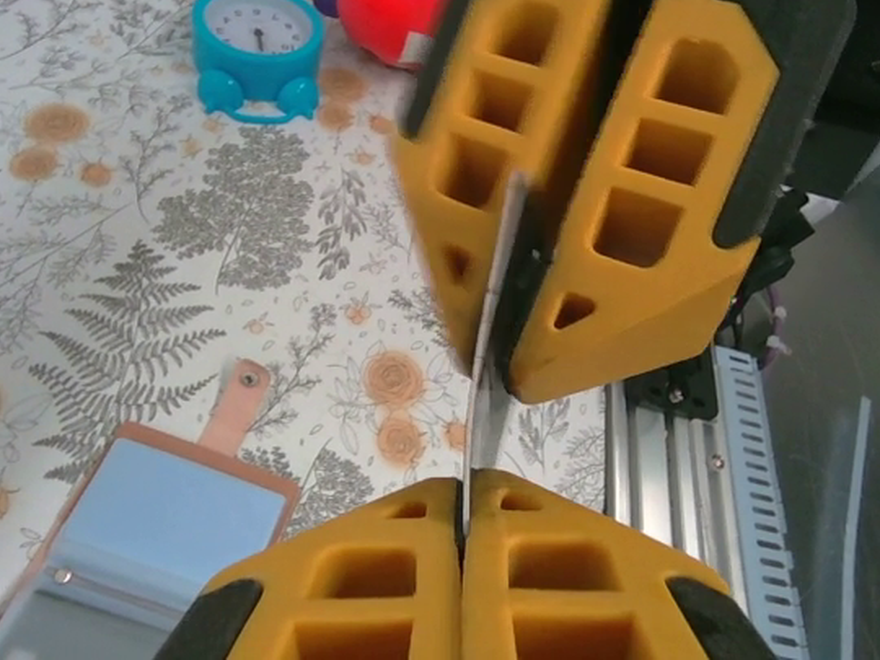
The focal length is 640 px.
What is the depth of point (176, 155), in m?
0.469
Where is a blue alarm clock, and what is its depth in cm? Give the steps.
Position in the image: (258, 33)
Edges: (193, 47), (319, 57)
Span in the image = sqrt((319 - 193)^2 + (57 - 47)^2) = 126 px
True span ≈ 9.9 cm
Distance from the camera = focal length * true span / span in the image = 640 * 9.9 / 126 = 50.3 cm
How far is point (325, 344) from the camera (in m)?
0.415
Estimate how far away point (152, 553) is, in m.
0.316
